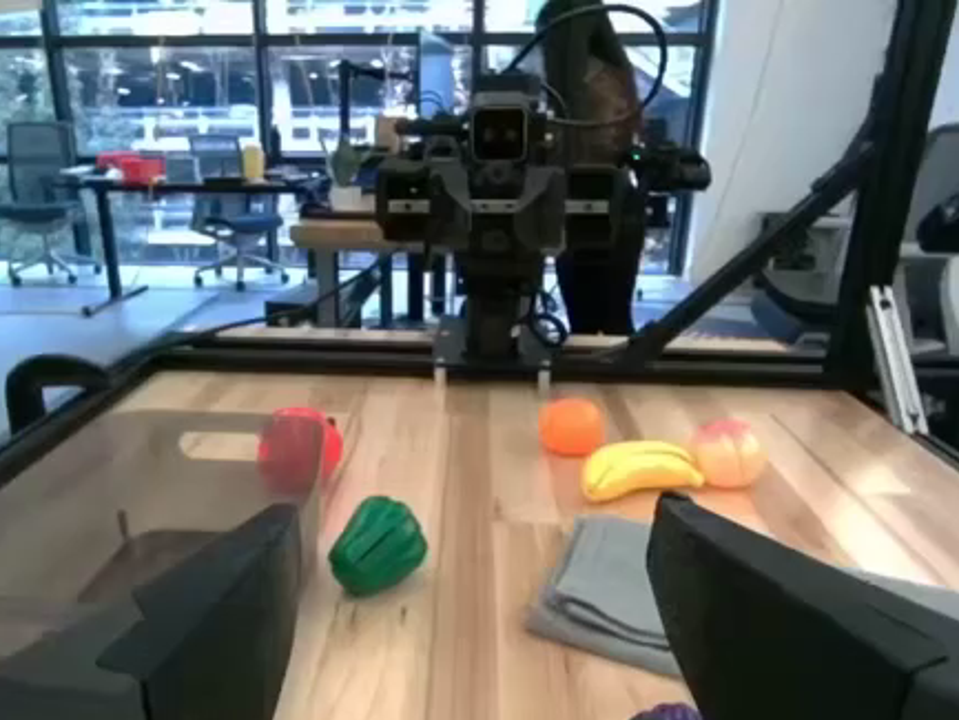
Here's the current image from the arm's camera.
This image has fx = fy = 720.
how far should the hand go to the side and up or down to be in front of the dark green pepper @ (379, 550)
(Unit: cm)
=> left 2.4 / down 15.1
what's the forward distance to the dark green pepper @ (379, 550) from the fingertips along the gripper's pointing direction
(Unit: cm)
=> 24.3
